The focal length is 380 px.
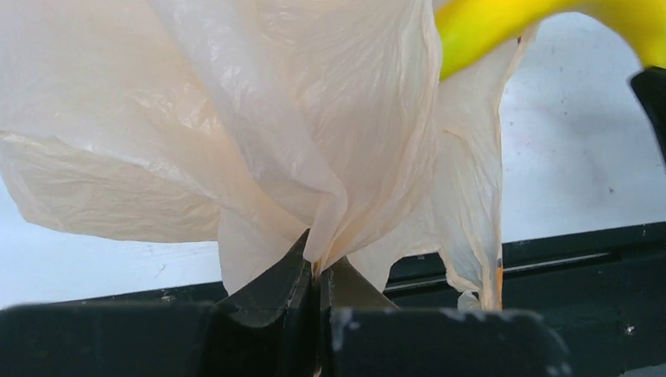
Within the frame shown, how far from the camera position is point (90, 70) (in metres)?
0.236

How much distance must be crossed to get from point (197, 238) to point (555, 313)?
34.2 centimetres

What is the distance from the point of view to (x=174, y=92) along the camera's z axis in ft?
0.766

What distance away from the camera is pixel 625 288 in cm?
36.7

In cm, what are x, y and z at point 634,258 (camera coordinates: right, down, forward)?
(29.8, 6.9, 36.3)

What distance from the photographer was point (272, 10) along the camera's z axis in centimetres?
24.2

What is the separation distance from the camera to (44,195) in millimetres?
245

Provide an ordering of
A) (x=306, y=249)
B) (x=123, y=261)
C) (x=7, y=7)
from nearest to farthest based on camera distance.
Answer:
(x=306, y=249)
(x=7, y=7)
(x=123, y=261)

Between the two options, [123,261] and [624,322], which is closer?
[123,261]

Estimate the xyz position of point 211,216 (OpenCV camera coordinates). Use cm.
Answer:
(-9.0, 2.1, 27.4)

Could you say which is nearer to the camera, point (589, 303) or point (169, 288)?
point (169, 288)

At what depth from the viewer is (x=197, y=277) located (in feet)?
0.999

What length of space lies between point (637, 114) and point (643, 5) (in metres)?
0.199

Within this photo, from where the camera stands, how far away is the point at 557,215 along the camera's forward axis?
1.119 ft

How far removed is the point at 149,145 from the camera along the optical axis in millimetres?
232

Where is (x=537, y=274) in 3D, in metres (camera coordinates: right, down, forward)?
(0.195, 0.082, 0.351)

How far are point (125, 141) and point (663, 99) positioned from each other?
0.306m

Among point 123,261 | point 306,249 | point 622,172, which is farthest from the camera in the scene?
point 622,172

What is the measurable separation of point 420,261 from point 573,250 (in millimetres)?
152

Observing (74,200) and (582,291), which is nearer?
(74,200)

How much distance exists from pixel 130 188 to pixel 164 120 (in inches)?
2.17

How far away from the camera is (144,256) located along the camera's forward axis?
295mm

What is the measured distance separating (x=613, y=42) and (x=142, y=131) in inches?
14.81
